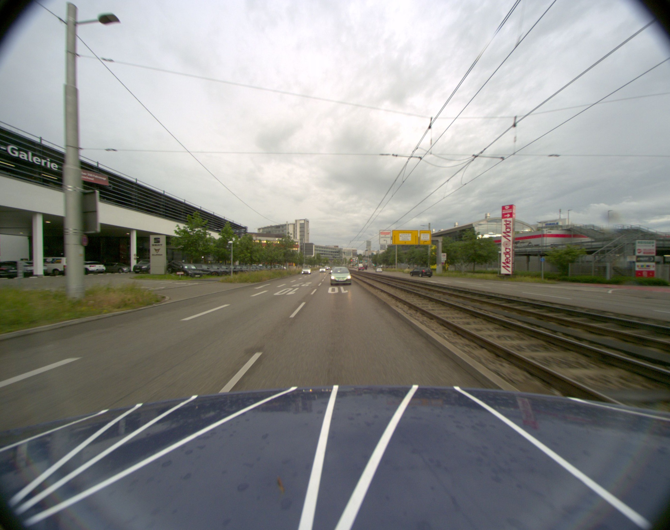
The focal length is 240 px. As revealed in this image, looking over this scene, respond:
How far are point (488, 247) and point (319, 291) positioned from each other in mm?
34803

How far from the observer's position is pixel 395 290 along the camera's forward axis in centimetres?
1556

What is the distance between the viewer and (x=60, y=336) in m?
6.44

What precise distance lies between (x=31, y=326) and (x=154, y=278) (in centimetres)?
1987

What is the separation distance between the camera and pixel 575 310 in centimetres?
803

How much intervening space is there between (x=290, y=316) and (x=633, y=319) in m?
10.1

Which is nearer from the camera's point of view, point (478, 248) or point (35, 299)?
point (35, 299)

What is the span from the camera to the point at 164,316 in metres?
8.89

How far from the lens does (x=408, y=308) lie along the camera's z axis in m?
8.95

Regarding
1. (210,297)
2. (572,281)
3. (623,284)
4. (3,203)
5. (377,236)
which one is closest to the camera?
(210,297)

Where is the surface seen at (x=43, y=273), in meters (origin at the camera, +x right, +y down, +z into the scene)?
(-27.66, 0.57, 22.19)

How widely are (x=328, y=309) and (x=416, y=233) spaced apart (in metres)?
39.2

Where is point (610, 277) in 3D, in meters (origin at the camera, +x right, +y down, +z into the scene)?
(29.21, 1.01, 25.10)

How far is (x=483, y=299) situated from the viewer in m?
11.6

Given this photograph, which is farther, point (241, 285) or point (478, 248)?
point (478, 248)

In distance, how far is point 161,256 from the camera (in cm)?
2724

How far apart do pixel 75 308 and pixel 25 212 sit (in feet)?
80.6

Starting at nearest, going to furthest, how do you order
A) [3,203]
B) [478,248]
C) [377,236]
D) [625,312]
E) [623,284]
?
[625,312], [3,203], [623,284], [478,248], [377,236]

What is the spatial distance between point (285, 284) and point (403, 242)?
28.1m

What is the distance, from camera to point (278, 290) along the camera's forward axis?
56.9ft

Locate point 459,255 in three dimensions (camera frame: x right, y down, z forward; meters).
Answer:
(21.37, -2.11, 40.86)

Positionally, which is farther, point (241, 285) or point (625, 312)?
point (241, 285)

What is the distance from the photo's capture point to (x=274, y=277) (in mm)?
31298
